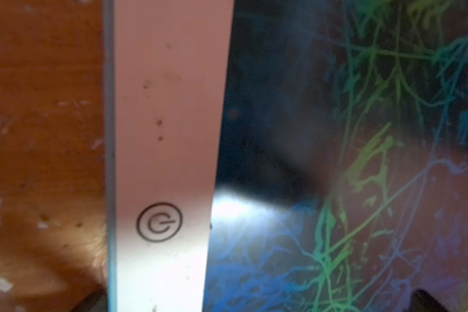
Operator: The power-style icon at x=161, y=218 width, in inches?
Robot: 0.5 inches.
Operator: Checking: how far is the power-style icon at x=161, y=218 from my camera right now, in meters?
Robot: 0.089 meters.
